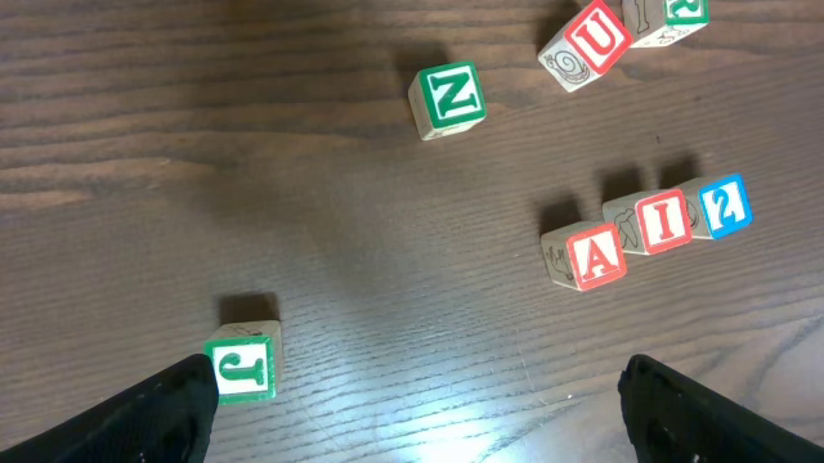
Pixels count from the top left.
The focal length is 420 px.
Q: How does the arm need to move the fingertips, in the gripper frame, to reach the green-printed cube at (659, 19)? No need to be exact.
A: 0.13 meters right; 0.08 meters up; 0.18 meters forward
